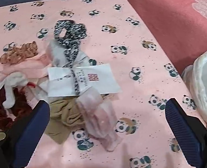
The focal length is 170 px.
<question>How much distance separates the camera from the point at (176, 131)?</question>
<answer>The camera is 99 mm from the point at (176, 131).</answer>
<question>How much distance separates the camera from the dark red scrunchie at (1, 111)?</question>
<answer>The camera is 215 mm from the dark red scrunchie at (1, 111).</answer>
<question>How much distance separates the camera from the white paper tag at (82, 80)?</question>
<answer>The camera is 252 mm from the white paper tag at (82, 80).</answer>
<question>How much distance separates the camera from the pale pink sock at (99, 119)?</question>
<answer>The camera is 215 mm from the pale pink sock at (99, 119).</answer>
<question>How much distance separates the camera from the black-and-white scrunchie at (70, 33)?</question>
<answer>The camera is 249 mm from the black-and-white scrunchie at (70, 33).</answer>
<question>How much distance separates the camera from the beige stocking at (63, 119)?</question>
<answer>The camera is 216 mm from the beige stocking at (63, 119).</answer>
